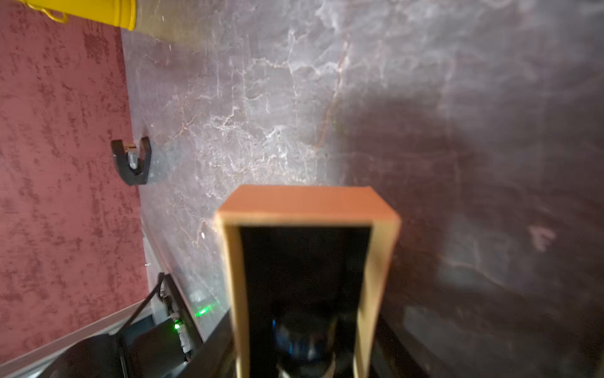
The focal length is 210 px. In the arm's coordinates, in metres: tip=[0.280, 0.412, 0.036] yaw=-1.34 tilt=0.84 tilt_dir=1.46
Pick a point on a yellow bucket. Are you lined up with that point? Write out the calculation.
Yellow bucket: at (114, 12)
Going straight down, the gripper lands at: (327, 285)
Error right in the picture ~ -0.318 m
Error up in the picture ~ 0.208 m
Picture right, in the arm's axes = (cos(yaw), sin(yaw)) = (cos(-1.34), sin(-1.34)) = (0.229, -0.973)
Picture up, in the arm's axes = (-sin(yaw), cos(yaw)) = (0.973, 0.229)
Move = error right * picture right + error up * picture up = -0.318 * (0.229, -0.973) + 0.208 * (0.973, 0.229) = (0.130, 0.357) m
Target = tip + move = (0.280, 0.412) + (0.130, 0.357) = (0.410, 0.769) m
Length of the move = sqrt(0.130**2 + 0.357**2) = 0.380 m
Lined up (within 0.02 m)? 0.380 >= 0.02, so no
